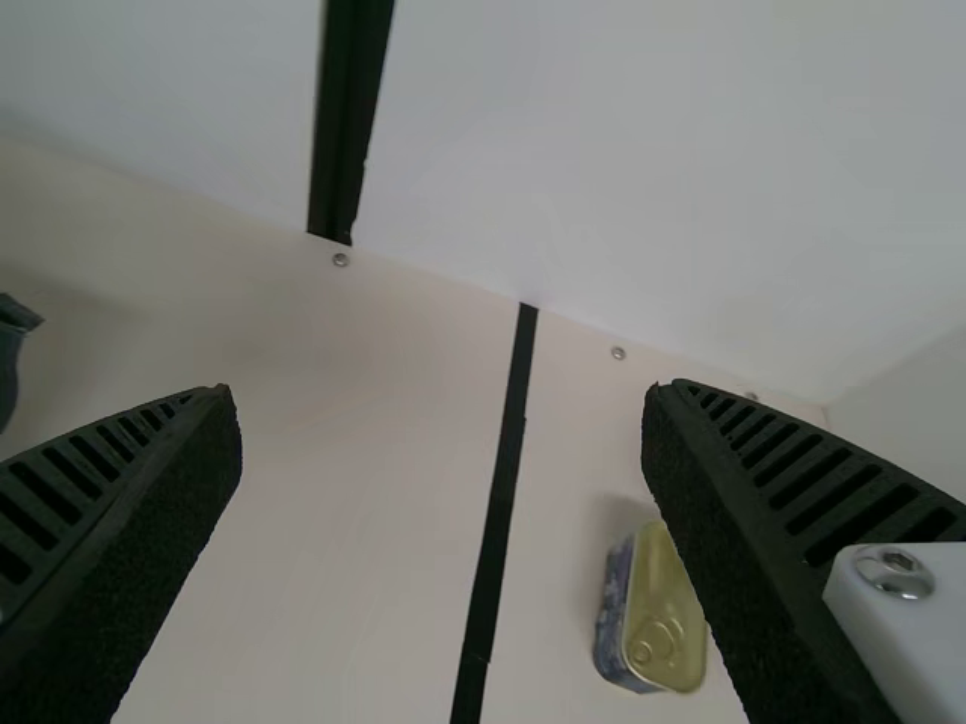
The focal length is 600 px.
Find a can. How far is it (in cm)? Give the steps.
Position in the image: (652, 629)
Endpoints: (648, 692), (656, 521)
Size in pixels = √((656 − 648)² + (692 − 521)²) = 171 px
Actual size ≈ 10.2 cm
Depth = focal length × actual size / size in pixels = 600 × 10.2 / 171 = 35.8 cm
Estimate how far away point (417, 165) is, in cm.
43.5
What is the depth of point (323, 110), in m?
0.409
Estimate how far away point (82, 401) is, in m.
0.374
